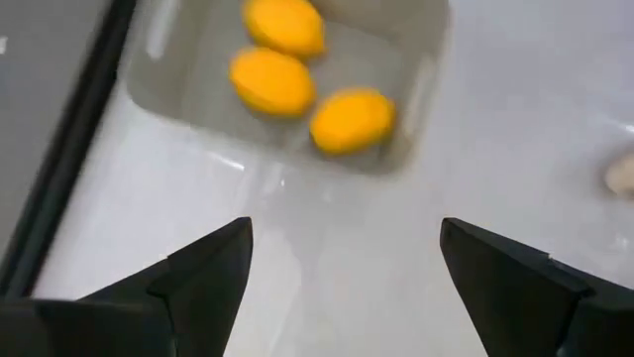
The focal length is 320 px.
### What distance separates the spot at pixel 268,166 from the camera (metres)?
It's 0.287 m away.

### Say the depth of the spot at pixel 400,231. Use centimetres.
29.3 cm, roughly.

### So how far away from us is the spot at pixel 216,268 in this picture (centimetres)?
It's about 7.7 cm away.

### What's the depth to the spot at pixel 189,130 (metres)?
0.284 m from the camera.

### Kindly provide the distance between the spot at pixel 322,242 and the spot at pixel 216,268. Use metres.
It comes to 0.217 m.

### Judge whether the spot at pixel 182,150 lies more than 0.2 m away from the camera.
Yes

